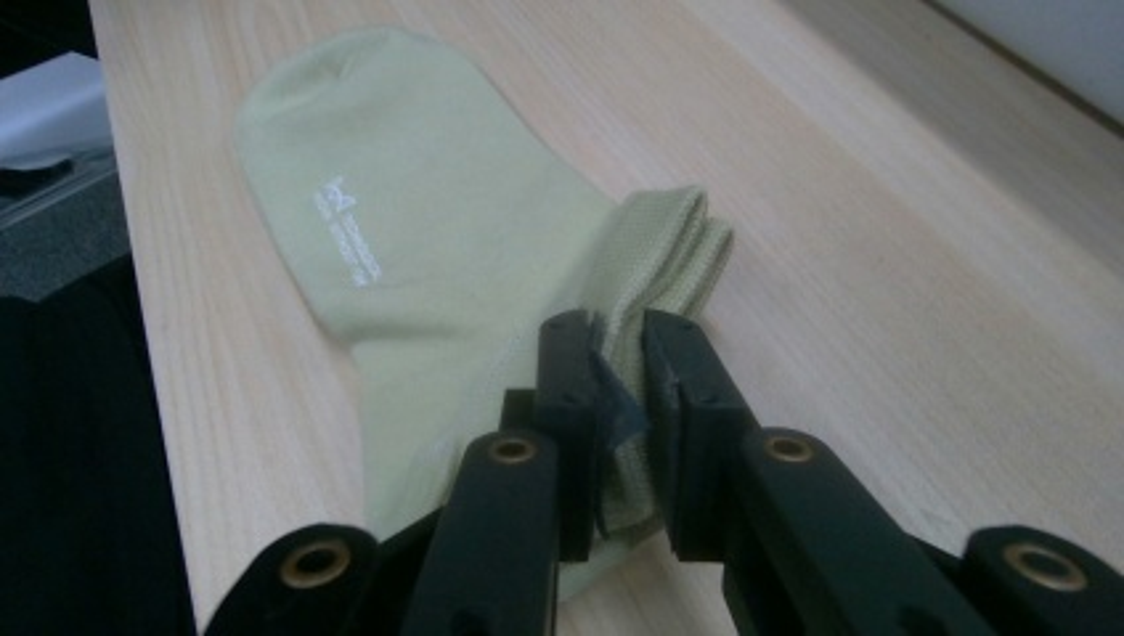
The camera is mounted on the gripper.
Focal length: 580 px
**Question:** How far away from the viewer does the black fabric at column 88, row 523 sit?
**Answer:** 8.9 inches

